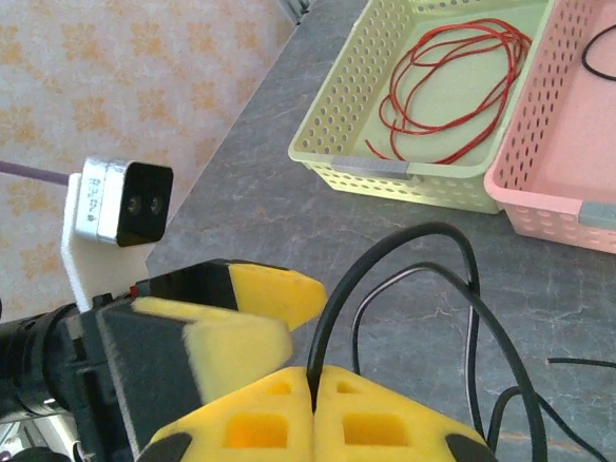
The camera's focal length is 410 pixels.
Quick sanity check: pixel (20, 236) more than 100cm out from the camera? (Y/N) N
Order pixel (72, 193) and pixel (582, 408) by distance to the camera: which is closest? pixel (72, 193)
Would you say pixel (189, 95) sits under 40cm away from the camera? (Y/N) N
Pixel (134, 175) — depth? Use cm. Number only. 19.8
